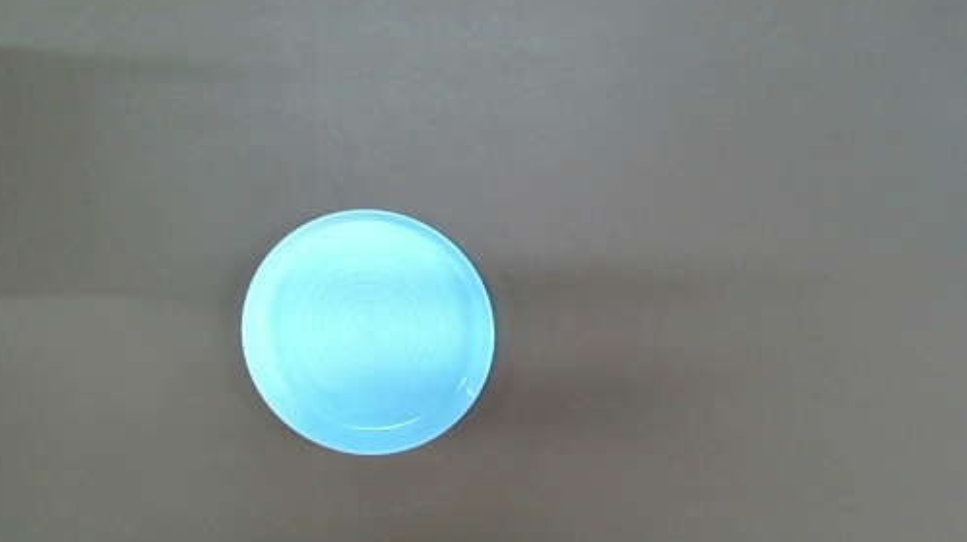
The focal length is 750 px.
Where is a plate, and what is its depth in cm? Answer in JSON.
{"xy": [369, 330], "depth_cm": 56.7}
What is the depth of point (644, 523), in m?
0.59
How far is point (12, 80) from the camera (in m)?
0.54
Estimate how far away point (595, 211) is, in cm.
54.6
